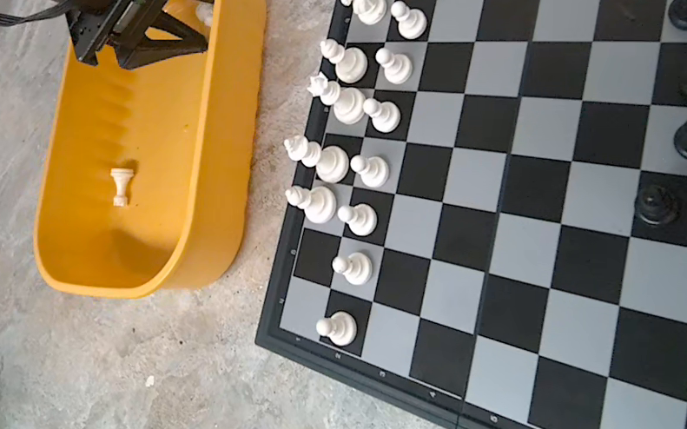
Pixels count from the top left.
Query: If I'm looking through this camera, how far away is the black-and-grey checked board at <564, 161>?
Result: About 28.3 cm
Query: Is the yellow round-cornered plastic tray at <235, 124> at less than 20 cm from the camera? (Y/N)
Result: N
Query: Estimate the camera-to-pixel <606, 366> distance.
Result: About 26.3 cm
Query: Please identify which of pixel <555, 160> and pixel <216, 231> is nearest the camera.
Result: Pixel <555, 160>
